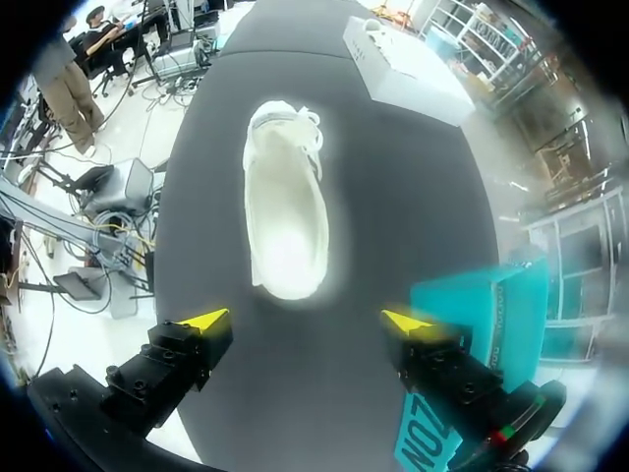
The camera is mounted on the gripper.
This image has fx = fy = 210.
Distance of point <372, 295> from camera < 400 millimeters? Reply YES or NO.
YES.
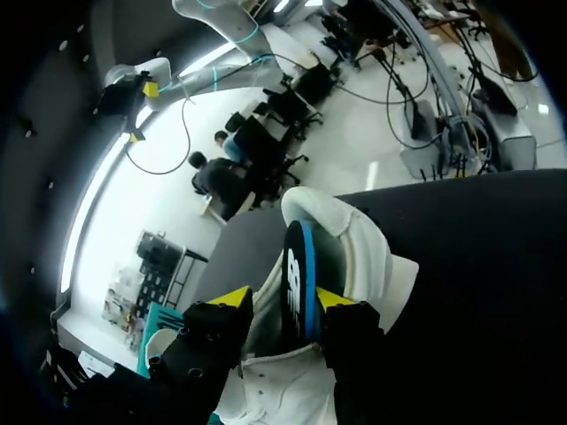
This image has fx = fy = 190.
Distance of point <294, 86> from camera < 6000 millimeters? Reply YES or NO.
YES.
